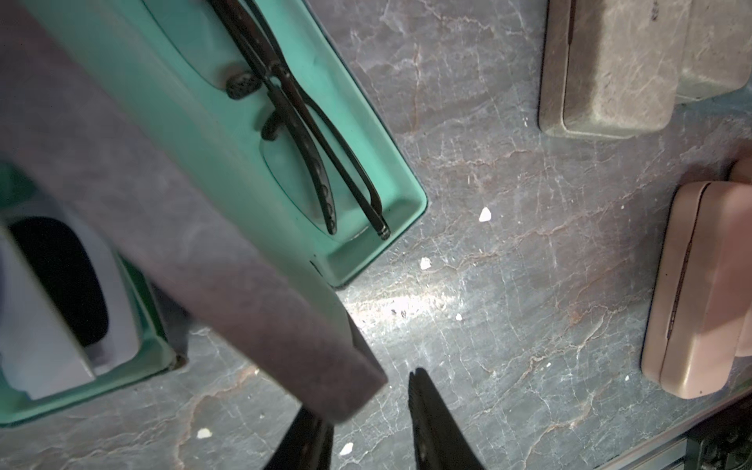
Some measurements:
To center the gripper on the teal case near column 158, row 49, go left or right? Left
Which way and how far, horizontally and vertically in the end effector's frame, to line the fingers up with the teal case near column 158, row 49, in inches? Left 3.4 inches and up 4.0 inches
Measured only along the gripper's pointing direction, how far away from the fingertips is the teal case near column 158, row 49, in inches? 2.4 inches
